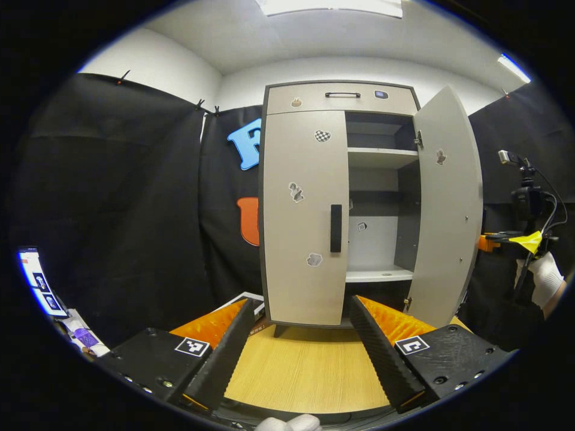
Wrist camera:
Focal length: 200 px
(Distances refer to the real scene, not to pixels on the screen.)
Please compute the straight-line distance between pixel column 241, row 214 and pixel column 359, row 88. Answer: 91 cm
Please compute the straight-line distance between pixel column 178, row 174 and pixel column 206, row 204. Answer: 27 cm
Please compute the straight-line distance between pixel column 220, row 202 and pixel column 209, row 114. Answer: 70 cm
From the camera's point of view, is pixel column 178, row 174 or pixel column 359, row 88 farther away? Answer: Pixel column 178, row 174
